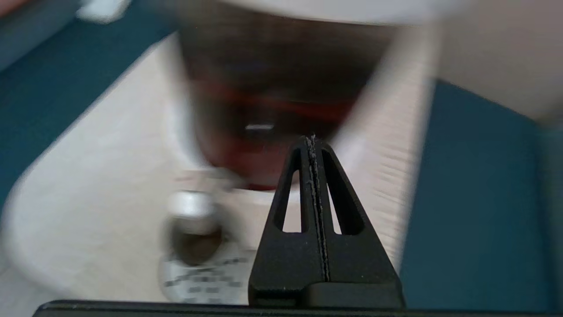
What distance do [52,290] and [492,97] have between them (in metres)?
1.49

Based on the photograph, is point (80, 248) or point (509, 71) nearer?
point (80, 248)

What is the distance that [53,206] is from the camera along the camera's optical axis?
0.44 meters

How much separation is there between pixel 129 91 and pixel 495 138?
3.967ft

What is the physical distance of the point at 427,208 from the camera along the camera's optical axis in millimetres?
872

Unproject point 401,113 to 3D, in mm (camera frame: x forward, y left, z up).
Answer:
(639, -276, 108)

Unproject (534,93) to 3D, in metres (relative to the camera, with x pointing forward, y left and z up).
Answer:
(1.074, -0.990, 0.266)

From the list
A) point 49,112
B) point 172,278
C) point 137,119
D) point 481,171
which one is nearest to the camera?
point 172,278

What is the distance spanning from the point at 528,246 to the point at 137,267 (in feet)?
3.52

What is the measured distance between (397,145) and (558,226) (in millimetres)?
744

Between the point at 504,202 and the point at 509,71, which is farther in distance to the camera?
the point at 509,71

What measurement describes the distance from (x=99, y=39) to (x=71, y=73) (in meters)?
0.18

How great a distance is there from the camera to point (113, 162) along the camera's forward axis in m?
0.49

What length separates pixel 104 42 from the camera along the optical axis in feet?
3.29

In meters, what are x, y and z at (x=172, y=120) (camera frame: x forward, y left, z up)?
(0.535, 0.206, 0.077)

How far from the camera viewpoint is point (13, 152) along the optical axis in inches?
29.87

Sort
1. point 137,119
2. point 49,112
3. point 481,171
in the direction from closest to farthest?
point 137,119 < point 49,112 < point 481,171

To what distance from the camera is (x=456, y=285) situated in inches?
30.32

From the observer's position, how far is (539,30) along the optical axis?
35.76 inches

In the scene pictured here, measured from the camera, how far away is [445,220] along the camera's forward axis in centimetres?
85.9

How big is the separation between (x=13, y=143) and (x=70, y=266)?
60.6cm

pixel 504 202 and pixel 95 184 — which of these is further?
pixel 504 202

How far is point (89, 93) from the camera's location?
34.82 inches
